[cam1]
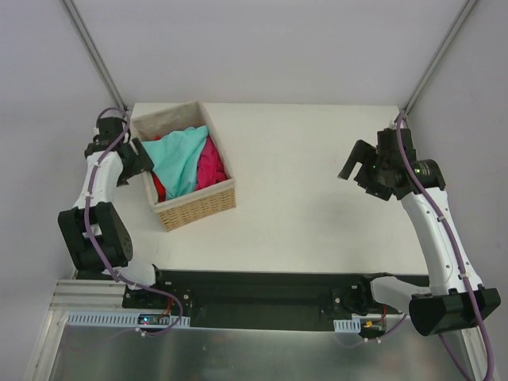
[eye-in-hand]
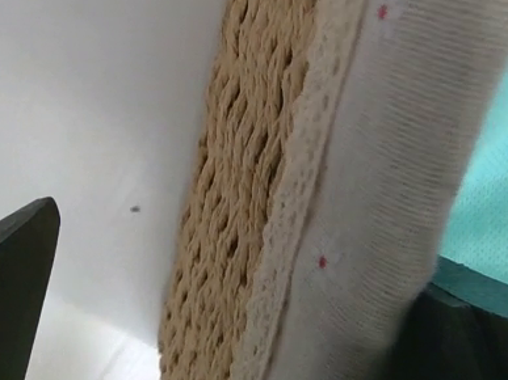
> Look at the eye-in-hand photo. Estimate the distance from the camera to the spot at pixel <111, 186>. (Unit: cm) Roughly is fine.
Depth: 27 centimeters.
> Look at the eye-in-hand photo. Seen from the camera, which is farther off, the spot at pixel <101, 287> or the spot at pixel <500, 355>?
The spot at pixel <101, 287>, it's more distant.
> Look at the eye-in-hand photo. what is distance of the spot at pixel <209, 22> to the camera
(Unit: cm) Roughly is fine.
About 25 centimeters.
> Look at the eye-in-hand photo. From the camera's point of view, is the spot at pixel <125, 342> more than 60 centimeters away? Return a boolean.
False
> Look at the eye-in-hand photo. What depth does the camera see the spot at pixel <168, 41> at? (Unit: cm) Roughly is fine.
About 25 centimeters from the camera.
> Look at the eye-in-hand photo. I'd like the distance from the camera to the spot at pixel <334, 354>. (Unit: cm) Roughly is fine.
It's about 9 centimeters away.
